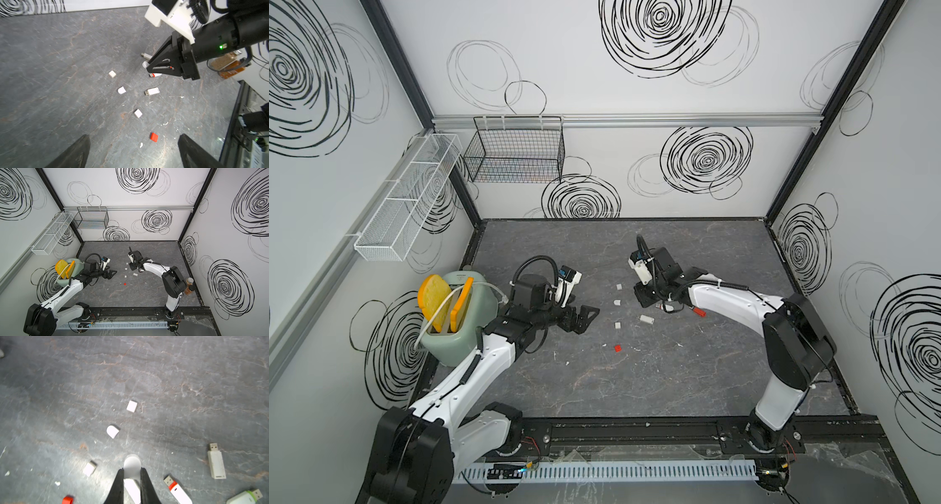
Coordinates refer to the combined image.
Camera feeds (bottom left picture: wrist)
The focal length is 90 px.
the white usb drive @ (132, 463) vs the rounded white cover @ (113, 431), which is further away the rounded white cover
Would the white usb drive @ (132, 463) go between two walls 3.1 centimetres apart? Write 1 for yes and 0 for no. 1
